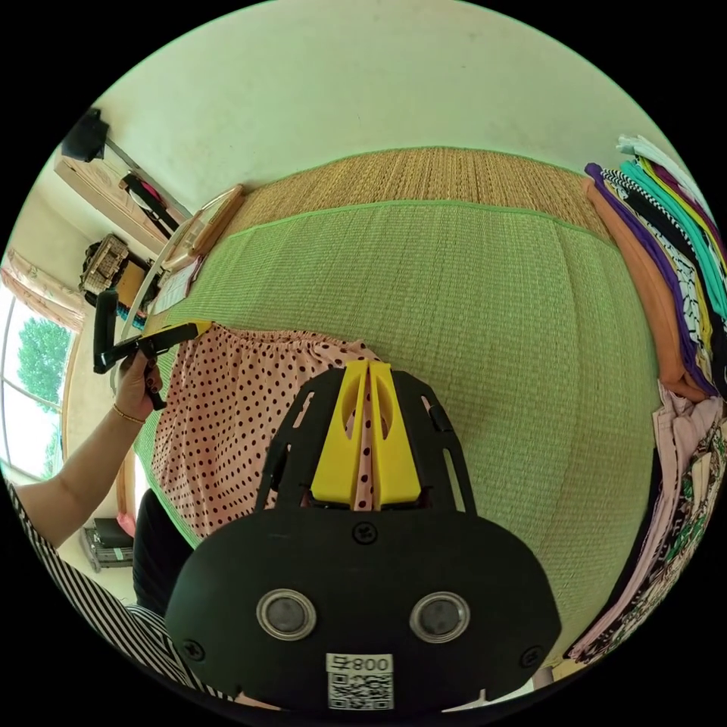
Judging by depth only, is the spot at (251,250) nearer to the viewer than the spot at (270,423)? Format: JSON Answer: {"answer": false}
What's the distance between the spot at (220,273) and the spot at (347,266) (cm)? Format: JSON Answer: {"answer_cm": 40.2}
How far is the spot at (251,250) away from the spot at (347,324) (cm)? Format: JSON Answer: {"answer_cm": 37.4}
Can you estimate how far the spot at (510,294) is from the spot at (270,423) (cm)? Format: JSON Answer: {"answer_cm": 34.9}
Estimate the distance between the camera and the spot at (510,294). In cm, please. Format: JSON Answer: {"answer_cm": 22.3}
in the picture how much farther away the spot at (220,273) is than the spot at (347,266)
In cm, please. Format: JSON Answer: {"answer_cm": 14.5}
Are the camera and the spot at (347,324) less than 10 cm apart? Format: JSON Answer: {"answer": false}
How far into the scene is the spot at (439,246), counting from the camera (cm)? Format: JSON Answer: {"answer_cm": 27.3}
